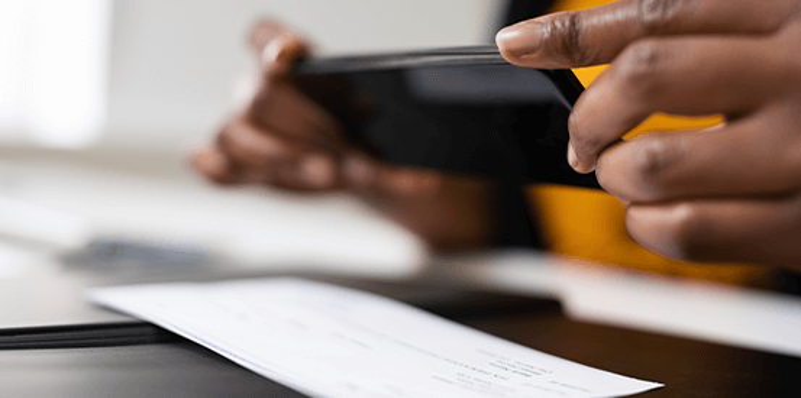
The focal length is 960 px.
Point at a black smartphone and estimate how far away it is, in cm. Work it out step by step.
Location: (454, 110)
Edges: (294, 78), (593, 174)
Span in pixels = √((593 − 294)² + (174 − 78)²) = 314 px
Real span ≈ 13.0 cm
Depth = focal length × real span ÷ span in pixels = 960 × 13.0 ÷ 314 = 39.7 cm
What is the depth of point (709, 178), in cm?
29.4
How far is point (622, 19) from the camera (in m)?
0.29
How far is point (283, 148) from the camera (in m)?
0.55
